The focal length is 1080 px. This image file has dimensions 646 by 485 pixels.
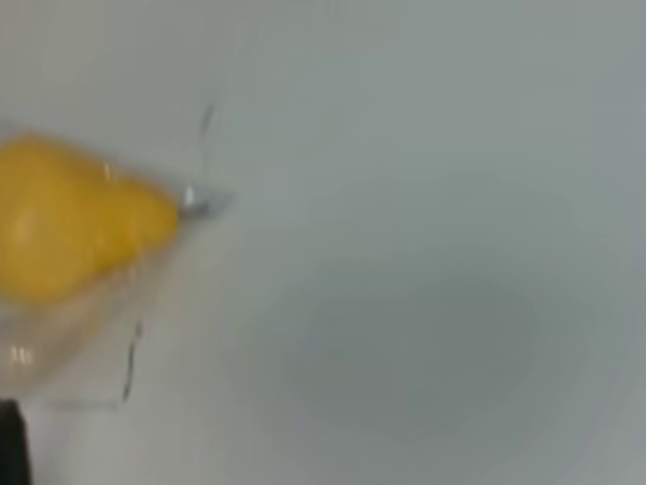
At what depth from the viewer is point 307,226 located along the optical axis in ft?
1.741

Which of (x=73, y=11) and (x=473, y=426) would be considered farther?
(x=73, y=11)

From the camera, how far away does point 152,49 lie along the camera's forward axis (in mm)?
635

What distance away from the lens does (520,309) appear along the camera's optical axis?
48.7 centimetres

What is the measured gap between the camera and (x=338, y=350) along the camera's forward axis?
0.478 meters

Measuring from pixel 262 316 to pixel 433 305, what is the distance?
0.078 metres

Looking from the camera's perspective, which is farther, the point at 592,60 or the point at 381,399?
the point at 592,60

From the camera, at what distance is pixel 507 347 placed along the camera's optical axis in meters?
0.473

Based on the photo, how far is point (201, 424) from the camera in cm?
45.8

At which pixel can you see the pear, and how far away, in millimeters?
(55, 215), 486 millimeters

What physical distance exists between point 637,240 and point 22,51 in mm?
365

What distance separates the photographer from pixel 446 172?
0.551m

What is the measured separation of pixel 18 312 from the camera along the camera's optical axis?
1.647ft

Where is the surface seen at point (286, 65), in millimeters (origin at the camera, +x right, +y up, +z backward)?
(-21, 101, -619)

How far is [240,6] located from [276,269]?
0.217 metres

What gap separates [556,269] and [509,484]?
4.56 inches

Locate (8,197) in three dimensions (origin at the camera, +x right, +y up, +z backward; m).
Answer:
(-0.136, 0.020, -0.486)
